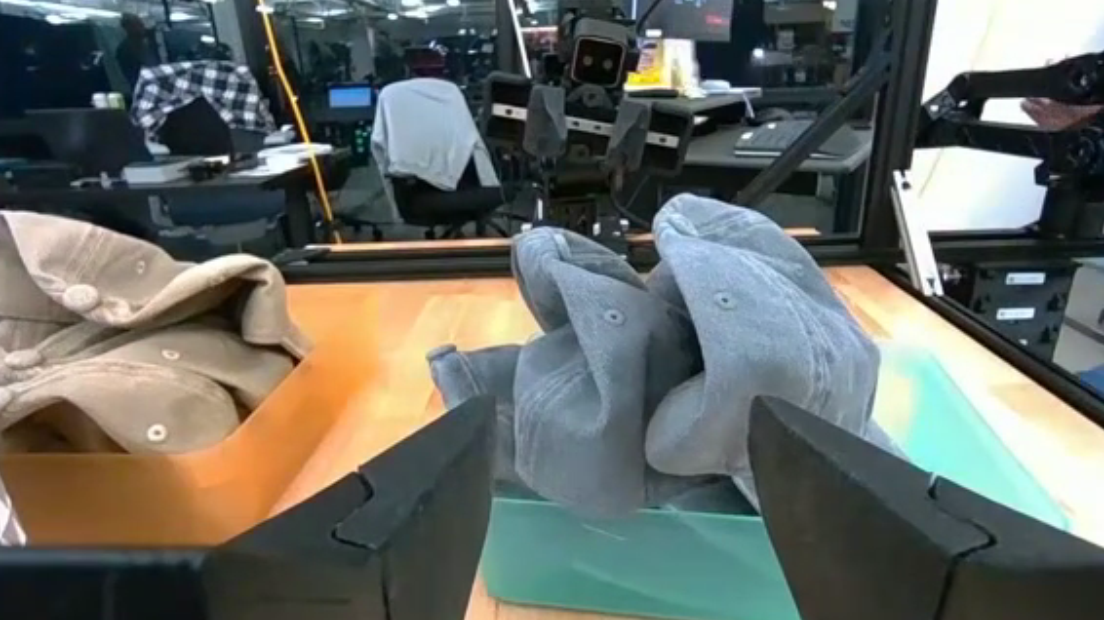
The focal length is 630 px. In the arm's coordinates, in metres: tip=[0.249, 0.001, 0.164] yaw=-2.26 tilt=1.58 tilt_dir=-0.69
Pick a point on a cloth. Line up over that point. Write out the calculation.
Cloth: at (143, 346)
Where the gripper would land: below the image
Error right in the image ≈ -0.243 m
Error up in the image ≈ 0.216 m
Image right, in the arm's axes = (cos(yaw), sin(yaw)) = (cos(-2.26), sin(-2.26)) = (-0.636, -0.772)
Image up, in the arm's axes = (-sin(yaw), cos(yaw)) = (0.772, -0.636)
Move = error right × image right + error up × image up = -0.243 × (-0.636, -0.772) + 0.216 × (0.772, -0.636) = (0.321, 0.050) m
New position = tip + move = (0.249, 0.001) + (0.321, 0.050) = (0.570, 0.051) m
Length of the move = √(0.321² + 0.050²) = 0.325 m
Already lined up (within 0.02 m)? 0.325 ≥ 0.02, so no
